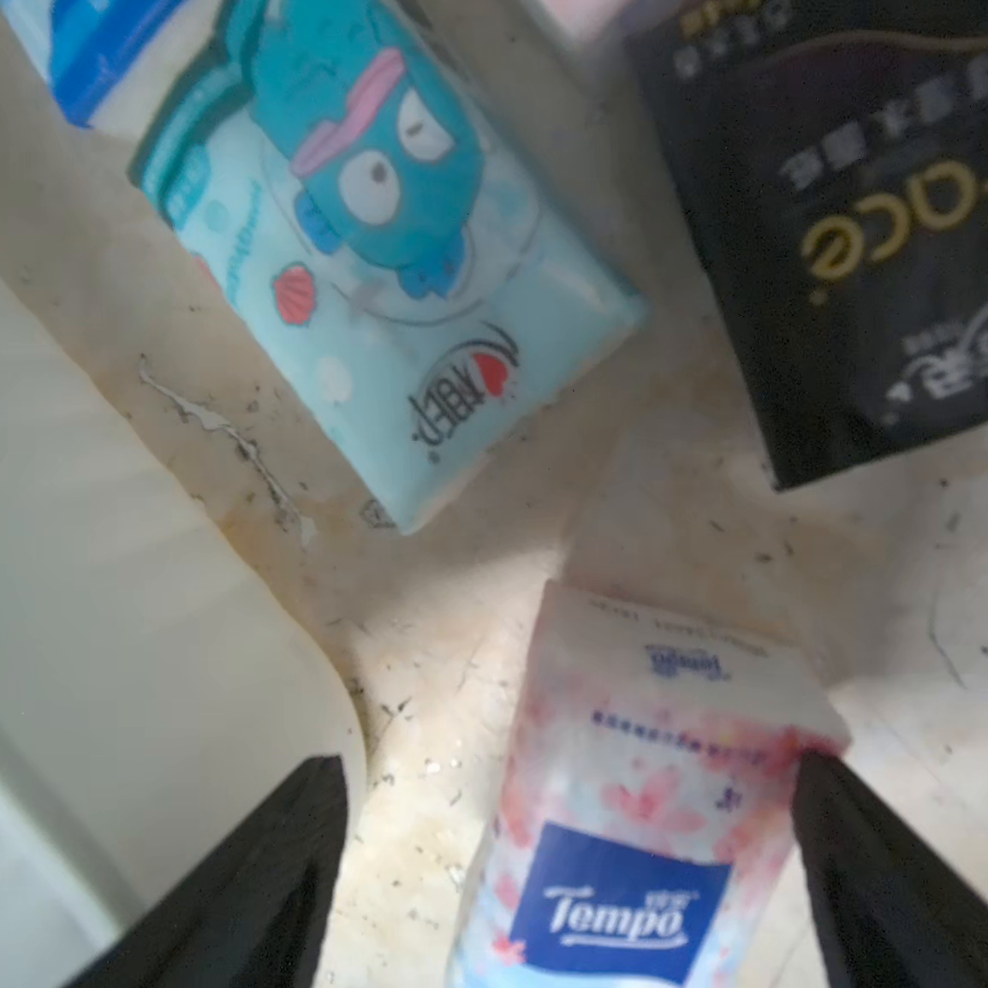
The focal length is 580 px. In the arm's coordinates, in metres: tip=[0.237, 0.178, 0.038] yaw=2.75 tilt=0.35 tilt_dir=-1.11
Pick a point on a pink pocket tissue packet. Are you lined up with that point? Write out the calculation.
Pink pocket tissue packet: at (633, 813)
Where the gripper would land: (550, 792)
Error right in the picture ≈ 0.015 m
Error up in the picture ≈ 0.007 m, after correcting for the viewing angle (in raw pixels, the point is below the landing spot)
Picture right, in the arm's axes = (cos(yaw), sin(yaw)) = (cos(2.75), sin(2.75)) = (-0.924, 0.382)
Picture up, in the arm's axes = (-sin(yaw), cos(yaw)) = (-0.382, -0.924)
Move = error right × picture right + error up × picture up = 0.015 × (-0.924, 0.382) + 0.007 × (-0.382, -0.924) = (-0.017, -0.001) m
New position = tip + move = (0.237, 0.178) + (-0.017, -0.001) = (0.220, 0.177) m
Distance to move = √((-0.017)² + (-0.001)²) = 0.017 m
Lined up (within 0.02 m)? 0.017 < 0.02, so yes
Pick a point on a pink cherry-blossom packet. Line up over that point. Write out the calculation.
Pink cherry-blossom packet: at (651, 762)
Where the gripper would land: (550, 792)
Error right in the picture ≈ 0.017 m
Error up in the picture ≈ 0.014 m
Picture right, in the arm's axes = (cos(yaw), sin(yaw)) = (cos(2.75), sin(2.75)) = (-0.924, 0.382)
Picture up, in the arm's axes = (-sin(yaw), cos(yaw)) = (-0.382, -0.924)
Move = error right × picture right + error up × picture up = 0.017 × (-0.924, 0.382) + 0.014 × (-0.382, -0.924) = (-0.021, -0.006) m
New position = tip + move = (0.237, 0.178) + (-0.021, -0.006) = (0.216, 0.172) m
Distance to move = √((-0.021)² + (-0.006)²) = 0.022 m
Lined up before moving (within 0.02 m)? 0.022 ≥ 0.02, so no
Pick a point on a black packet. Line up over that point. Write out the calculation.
Black packet: at (891, 229)
Where the gripper would land: (550, 792)
Error right in the picture ≈ 0.042 m
Error up in the picture ≈ 0.081 m
Picture right, in the arm's axes = (cos(yaw), sin(yaw)) = (cos(2.75), sin(2.75)) = (-0.924, 0.382)
Picture up, in the arm's axes = (-sin(yaw), cos(yaw)) = (-0.382, -0.924)
Move = error right × picture right + error up × picture up = 0.042 × (-0.924, 0.382) + 0.081 × (-0.382, -0.924) = (-0.070, -0.059) m
New position = tip + move = (0.237, 0.178) + (-0.070, -0.059) = (0.167, 0.119) m
Distance to move = √((-0.070)² + (-0.059)²) = 0.092 m
Lined up before moving (within 0.02 m)? 0.092 ≥ 0.02, so no
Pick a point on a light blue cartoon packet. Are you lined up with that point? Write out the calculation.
Light blue cartoon packet: at (383, 254)
Where the gripper would land: (550, 792)
Error right in the picture ≈ -0.024 m
Error up in the picture ≈ 0.080 m
Picture right, in the arm's axes = (cos(yaw), sin(yaw)) = (cos(2.75), sin(2.75)) = (-0.924, 0.382)
Picture up, in the arm's axes = (-sin(yaw), cos(yaw)) = (-0.382, -0.924)
Move = error right × picture right + error up × picture up = -0.024 × (-0.924, 0.382) + 0.080 × (-0.382, -0.924) = (-0.008, -0.083) m
New position = tip + move = (0.237, 0.178) + (-0.008, -0.083) = (0.229, 0.095) m
Distance to move = √((-0.008)² + (-0.083)²) = 0.083 m
Lined up (within 0.02 m)? 0.083 ≥ 0.02, so no
